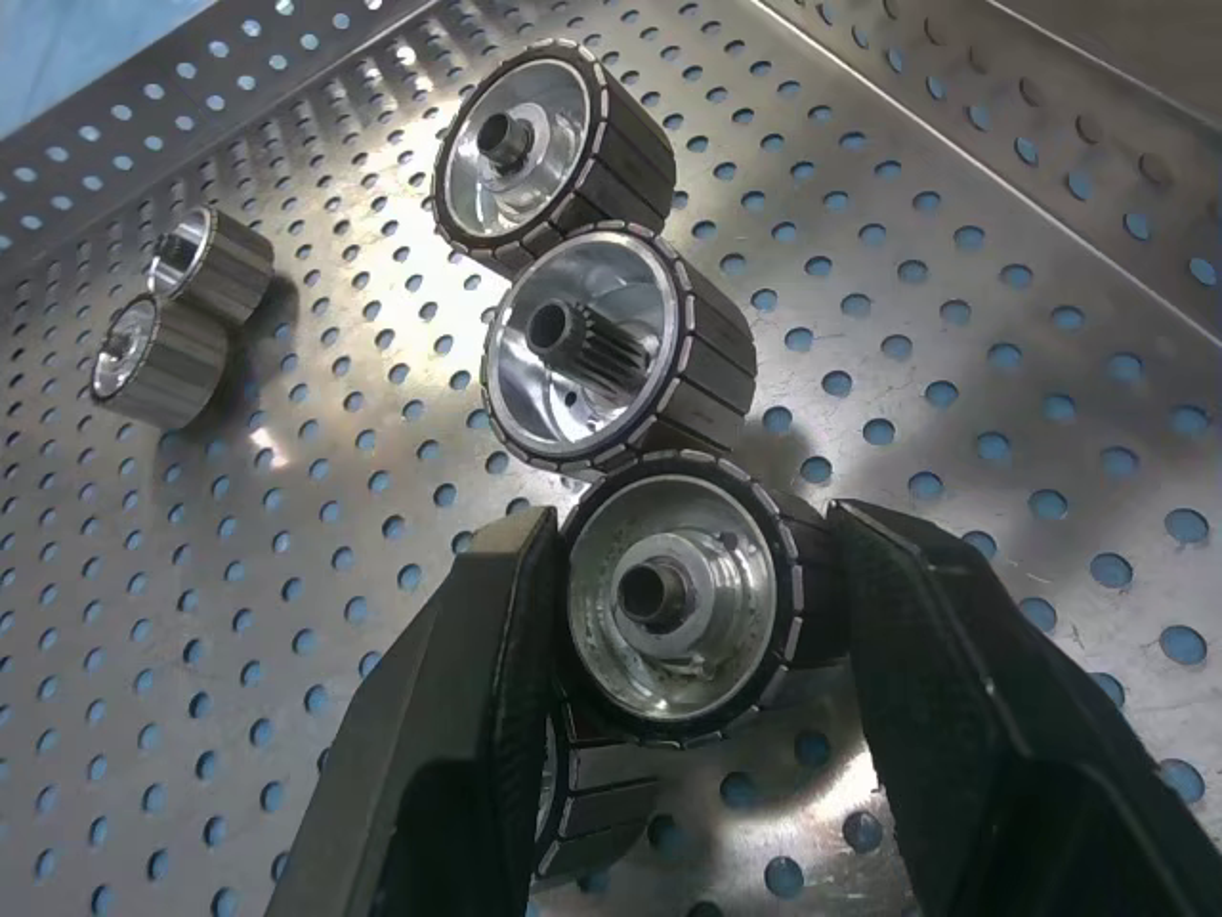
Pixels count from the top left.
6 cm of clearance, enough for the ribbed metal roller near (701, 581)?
yes

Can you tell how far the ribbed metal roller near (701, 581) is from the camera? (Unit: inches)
3.9

